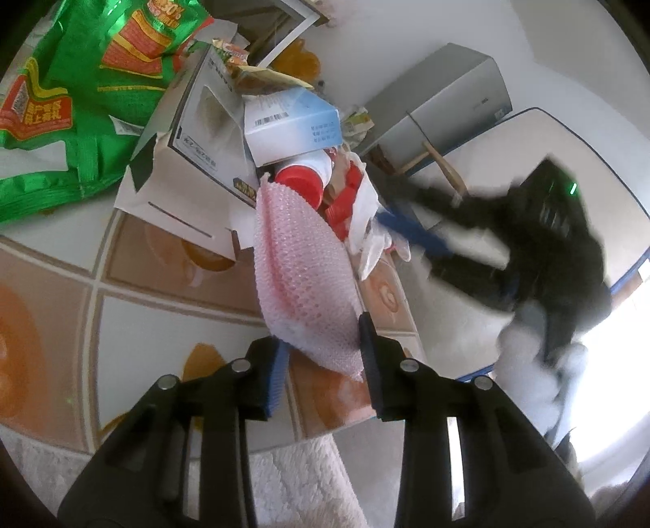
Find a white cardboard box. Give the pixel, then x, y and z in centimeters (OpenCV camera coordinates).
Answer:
[191, 163], at (-6.1, -4.3, 9.5)

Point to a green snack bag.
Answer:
(81, 89)

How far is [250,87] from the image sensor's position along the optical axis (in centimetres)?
22.6

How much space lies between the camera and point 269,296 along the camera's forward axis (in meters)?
0.087

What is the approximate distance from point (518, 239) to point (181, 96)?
20.1 cm

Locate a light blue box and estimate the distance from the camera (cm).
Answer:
(289, 122), 15.6 cm

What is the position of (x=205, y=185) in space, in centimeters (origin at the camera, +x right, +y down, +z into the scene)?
(-5.8, -3.5, 10.7)

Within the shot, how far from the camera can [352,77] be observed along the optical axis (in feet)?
5.603

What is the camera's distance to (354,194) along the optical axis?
0.256 m

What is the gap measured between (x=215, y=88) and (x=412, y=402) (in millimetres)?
223

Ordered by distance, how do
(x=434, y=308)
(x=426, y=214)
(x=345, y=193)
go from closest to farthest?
(x=426, y=214) < (x=345, y=193) < (x=434, y=308)

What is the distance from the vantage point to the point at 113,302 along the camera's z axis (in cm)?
7.3

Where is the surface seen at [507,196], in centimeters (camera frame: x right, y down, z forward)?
(8.6, -2.9, 9.3)

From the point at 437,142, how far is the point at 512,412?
2063 mm

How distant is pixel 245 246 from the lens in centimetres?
14.7

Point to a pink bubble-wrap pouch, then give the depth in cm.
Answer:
(305,284), 9.1 cm

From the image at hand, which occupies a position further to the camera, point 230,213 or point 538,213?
point 230,213

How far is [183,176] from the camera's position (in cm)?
9.4

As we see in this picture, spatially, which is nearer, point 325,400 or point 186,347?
point 186,347

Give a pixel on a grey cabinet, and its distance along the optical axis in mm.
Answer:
(443, 102), 1395 mm

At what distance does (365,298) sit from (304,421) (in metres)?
0.135

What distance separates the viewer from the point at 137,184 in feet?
0.251

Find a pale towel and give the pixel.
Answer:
(301, 479)
